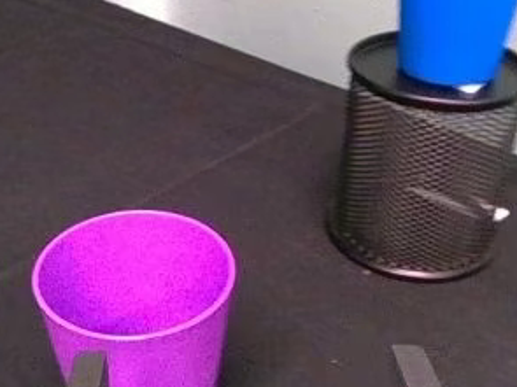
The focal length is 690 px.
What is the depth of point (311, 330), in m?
0.306
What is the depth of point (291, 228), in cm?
37.3
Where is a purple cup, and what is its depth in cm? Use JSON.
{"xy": [135, 286], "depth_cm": 26.0}
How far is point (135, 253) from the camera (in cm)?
25.3
